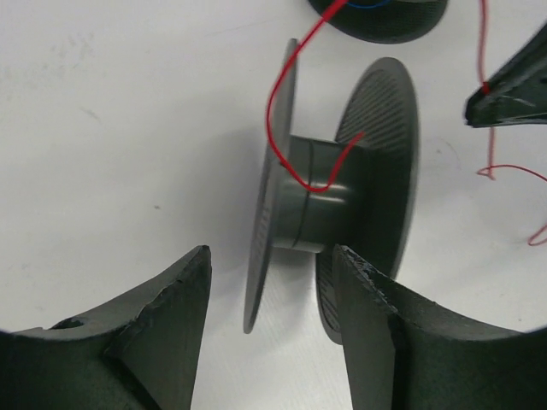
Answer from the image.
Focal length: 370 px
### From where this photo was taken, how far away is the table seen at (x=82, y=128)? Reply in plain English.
The distance between the lens and the table seen at (x=82, y=128) is 36.5 centimetres.

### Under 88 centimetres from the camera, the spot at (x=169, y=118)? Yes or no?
Yes.

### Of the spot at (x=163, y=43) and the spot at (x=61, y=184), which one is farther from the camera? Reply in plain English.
Between the spot at (x=61, y=184) and the spot at (x=163, y=43), the more distant from the lens is the spot at (x=163, y=43).

